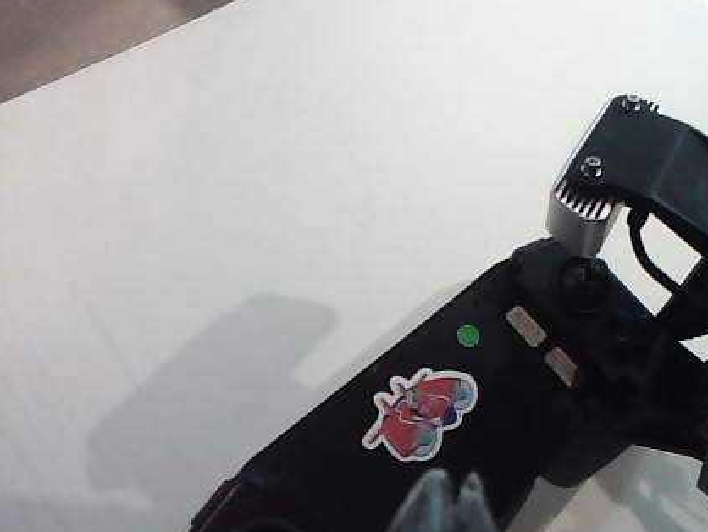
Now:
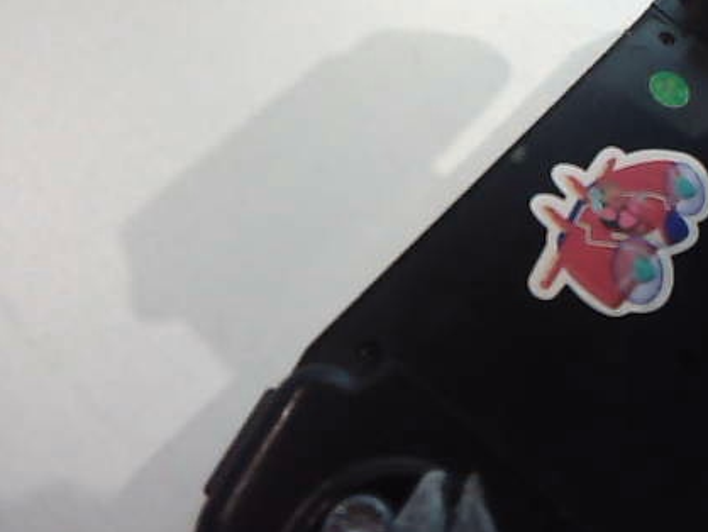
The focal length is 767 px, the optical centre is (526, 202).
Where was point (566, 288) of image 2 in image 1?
[381, 444]
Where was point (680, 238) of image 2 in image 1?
[450, 422]
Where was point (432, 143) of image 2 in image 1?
[339, 346]
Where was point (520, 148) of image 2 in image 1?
[376, 364]
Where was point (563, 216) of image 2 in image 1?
[389, 405]
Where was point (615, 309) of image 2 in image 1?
[405, 458]
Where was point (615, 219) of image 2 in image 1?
[417, 408]
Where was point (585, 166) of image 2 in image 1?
[408, 378]
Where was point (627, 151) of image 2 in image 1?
[434, 370]
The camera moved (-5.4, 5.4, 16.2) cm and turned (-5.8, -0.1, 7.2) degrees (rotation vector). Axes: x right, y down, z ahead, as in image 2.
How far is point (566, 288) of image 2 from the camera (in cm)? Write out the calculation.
Match in image 1: (381, 444)
Lens distortion: small
Corrected for the turn = (381, 444) rotated by (5.8, 0.1, -7.2) degrees = (412, 377)
Disparity in x = 412 − 566 = -154 px
Pixels from centre = 412 − 526 = -114 px
Depth = (focal length × move right − pixels from centre × move ahead) / disparity = (767 × (-5.4) − (-114) × 16.2) / (-154) = (-4141.8 − (-1846.8)) / (-154) = -2295 / (-154) = 14.9 cm
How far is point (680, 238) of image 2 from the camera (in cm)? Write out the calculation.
Match in image 1: (450, 422)
Lens distortion: small
Corrected for the turn = (450, 422) rotated by (5.8, 0.1, -7.2) degrees = (476, 348)
Disparity in x = 476 − 680 = -204 px
Pixels from centre = 476 − 526 = -50 px
Depth = (focal length × move right − pixels from centre × move ahead) / disparity = (767 × (-5.4) − (-50) × 16.2) / (-204) = (-4141.8 − (-810)) / (-204) = -3331.8 / (-204) = 16.3 cm
